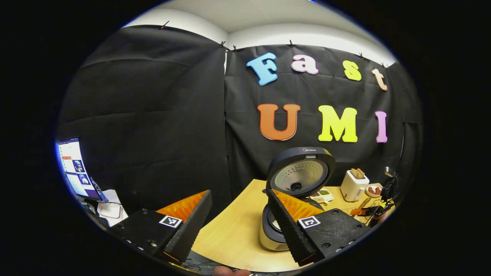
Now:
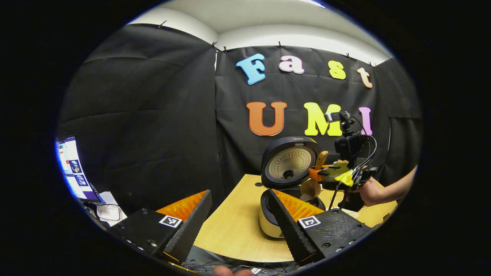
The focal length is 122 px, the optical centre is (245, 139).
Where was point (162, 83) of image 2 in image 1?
[169, 84]
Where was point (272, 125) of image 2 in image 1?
[284, 129]
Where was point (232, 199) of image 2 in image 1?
[236, 206]
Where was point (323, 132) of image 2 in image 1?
[337, 138]
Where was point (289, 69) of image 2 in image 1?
[302, 69]
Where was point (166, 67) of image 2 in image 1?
[173, 67]
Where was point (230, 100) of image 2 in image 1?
[240, 101]
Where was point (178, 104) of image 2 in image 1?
[185, 105]
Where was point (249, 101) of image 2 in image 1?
[261, 102]
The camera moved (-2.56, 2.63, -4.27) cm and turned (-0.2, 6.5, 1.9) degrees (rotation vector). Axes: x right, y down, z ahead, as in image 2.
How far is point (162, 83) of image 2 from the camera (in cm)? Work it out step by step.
Same point in image 1: (169, 84)
Lens distortion: too large to triangulate
Estimated depth ≈ 54.4 cm
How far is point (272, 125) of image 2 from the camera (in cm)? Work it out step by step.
Same point in image 1: (284, 129)
Lens distortion: small
Corrected for the turn = (284, 129) rotated by (0.2, -6.5, -1.9) degrees = (269, 128)
Shift in x = 269 - 272 = -3 px, too small to triangulate
Estimated depth ≈ 90.9 cm
